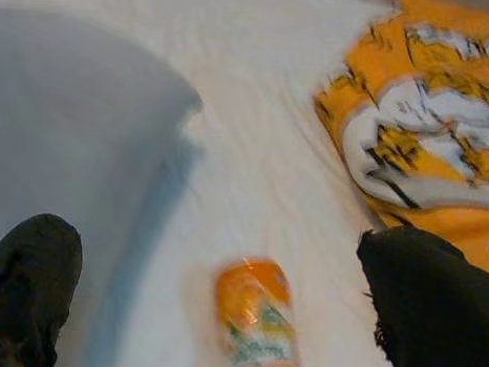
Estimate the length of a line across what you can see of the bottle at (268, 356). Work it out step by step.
Actual size ≈ 4.4 cm
Opposite edges: (225, 360), (296, 355)
Size in pixels = sqrt((296 - 225)^2 + (360 - 355)^2) = 71 px
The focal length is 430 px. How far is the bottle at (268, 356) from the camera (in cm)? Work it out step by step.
Distance from the camera = focal length * actual size / size in pixels = 430 * 4.4 / 71 = 26.6 cm
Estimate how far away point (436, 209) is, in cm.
35.1
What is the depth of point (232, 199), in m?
0.423
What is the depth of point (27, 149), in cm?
23.5
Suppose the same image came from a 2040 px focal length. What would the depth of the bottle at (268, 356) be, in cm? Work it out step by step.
Distance from the camera = focal length * actual size / size in pixels = 2040 * 4.4 / 71 = 126.4 cm
